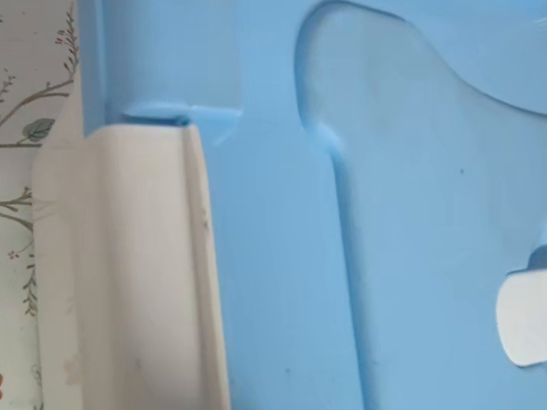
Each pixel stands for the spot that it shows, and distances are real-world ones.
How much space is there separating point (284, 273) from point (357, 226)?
0.025 metres

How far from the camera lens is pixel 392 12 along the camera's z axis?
150 mm

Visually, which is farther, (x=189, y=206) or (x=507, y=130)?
(x=507, y=130)

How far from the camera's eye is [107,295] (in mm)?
82

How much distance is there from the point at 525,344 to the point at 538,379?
0.034ft

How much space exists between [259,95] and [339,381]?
0.200 feet

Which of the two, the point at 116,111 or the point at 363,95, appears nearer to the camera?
the point at 116,111

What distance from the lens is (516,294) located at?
0.163 meters

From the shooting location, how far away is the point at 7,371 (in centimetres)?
22.4

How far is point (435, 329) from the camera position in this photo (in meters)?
0.138

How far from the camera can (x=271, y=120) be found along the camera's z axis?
0.116 meters

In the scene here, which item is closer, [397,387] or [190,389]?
[190,389]

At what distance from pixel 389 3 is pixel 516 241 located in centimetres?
7.7

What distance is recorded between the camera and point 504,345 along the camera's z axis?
0.510 ft

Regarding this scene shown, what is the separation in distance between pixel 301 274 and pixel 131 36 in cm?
5.7

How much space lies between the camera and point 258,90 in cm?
11.5

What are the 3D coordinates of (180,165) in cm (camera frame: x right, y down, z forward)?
(-1.7, -0.7, 9.0)

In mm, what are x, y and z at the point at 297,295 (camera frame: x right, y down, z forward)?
(4, 18, 111)

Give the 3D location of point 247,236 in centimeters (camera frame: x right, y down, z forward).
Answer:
(-0.6, 0.6, 10.5)

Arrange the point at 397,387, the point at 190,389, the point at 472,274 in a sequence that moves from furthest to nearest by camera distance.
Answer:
the point at 472,274, the point at 397,387, the point at 190,389

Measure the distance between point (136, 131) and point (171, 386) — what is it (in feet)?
0.134

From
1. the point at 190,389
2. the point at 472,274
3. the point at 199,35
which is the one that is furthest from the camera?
the point at 472,274

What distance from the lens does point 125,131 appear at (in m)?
0.087
